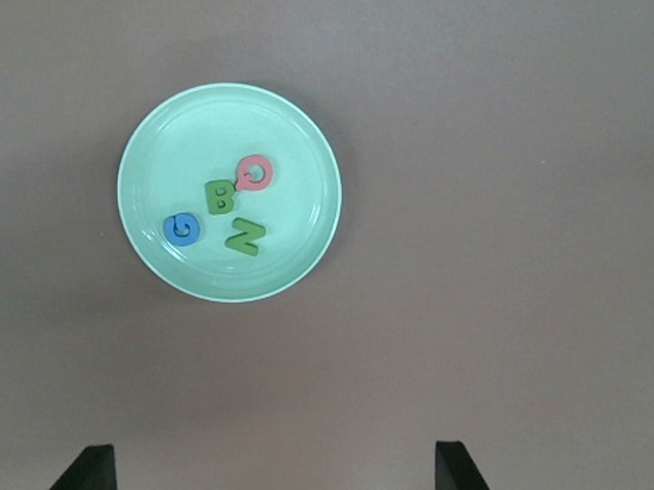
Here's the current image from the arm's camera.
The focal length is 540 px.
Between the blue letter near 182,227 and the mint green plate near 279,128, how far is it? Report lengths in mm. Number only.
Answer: 127
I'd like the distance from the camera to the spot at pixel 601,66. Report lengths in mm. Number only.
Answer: 506
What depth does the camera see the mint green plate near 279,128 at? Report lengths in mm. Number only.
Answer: 483
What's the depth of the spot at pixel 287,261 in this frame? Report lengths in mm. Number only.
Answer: 513
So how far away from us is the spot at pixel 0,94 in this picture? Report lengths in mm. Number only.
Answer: 459
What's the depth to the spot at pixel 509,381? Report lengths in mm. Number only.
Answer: 586
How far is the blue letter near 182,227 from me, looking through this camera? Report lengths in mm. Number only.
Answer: 497
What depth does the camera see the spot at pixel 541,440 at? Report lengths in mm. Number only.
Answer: 611
